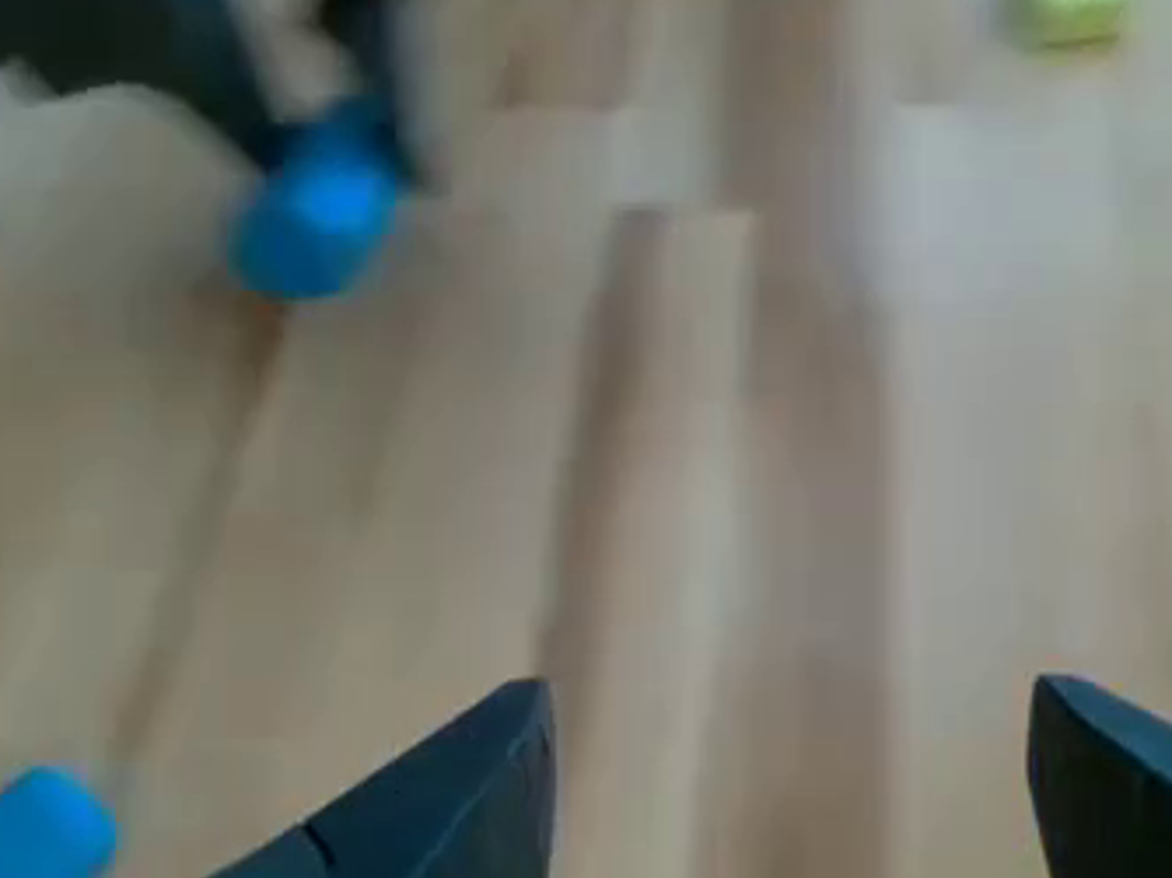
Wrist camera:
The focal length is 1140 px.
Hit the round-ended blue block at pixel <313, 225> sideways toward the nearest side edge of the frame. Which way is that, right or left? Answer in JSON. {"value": "left"}
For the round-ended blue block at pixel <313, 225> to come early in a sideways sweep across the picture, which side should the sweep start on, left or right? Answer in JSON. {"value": "left"}
